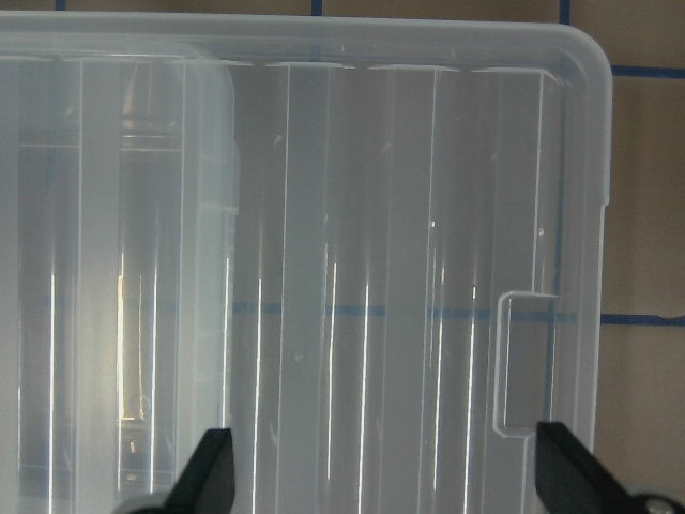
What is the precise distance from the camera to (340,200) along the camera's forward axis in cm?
47.3

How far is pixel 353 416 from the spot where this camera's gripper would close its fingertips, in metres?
0.334

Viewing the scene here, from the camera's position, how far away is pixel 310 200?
1.550 feet

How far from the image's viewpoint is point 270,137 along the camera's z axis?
47.0cm

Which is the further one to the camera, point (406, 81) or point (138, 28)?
point (406, 81)

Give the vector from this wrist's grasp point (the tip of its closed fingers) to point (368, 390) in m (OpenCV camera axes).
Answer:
(0.008, 0.072, 0.319)

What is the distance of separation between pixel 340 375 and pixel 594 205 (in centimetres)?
28.3

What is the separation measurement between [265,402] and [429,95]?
33.3cm

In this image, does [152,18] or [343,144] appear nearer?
[152,18]

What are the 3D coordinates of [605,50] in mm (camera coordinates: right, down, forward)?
(245, -194, 471)

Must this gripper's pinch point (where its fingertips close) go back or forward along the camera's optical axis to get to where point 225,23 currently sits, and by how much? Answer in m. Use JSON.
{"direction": "forward", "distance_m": 0.156}

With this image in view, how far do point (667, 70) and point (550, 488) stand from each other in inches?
18.99

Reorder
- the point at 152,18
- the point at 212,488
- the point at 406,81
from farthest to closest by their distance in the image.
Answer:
the point at 406,81, the point at 152,18, the point at 212,488

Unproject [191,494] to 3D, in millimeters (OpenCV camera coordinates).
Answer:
(-35, 54, 111)

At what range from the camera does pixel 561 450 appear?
12.8 cm

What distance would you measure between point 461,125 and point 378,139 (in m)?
0.081

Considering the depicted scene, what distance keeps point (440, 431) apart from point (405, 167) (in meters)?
0.257

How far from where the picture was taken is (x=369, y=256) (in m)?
0.475

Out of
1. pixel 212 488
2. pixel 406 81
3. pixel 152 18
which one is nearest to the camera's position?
pixel 212 488

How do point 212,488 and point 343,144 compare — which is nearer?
point 212,488

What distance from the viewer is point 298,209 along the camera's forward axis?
47.3cm

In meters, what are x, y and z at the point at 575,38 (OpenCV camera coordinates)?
(0.140, -0.134, 0.306)

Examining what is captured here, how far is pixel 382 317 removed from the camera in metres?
0.477

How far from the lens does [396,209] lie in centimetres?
47.4

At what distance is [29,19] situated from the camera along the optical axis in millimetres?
323

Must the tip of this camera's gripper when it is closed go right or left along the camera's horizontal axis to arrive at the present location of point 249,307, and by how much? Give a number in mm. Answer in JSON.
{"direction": "left", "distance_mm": 106}

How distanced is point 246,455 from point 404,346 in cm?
18.6
